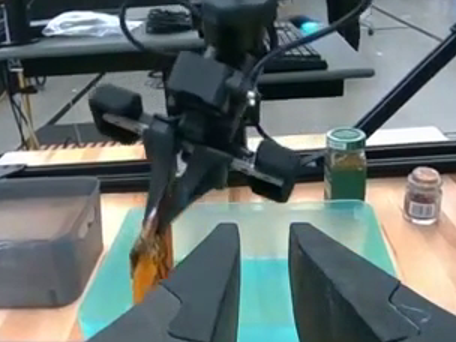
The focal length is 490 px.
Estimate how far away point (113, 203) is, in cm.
67.2
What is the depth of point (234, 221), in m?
0.540
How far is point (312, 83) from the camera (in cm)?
99.9
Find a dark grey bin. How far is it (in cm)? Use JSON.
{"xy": [21, 270], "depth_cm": 46.7}
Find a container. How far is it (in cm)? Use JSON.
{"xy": [344, 168], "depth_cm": 56.2}
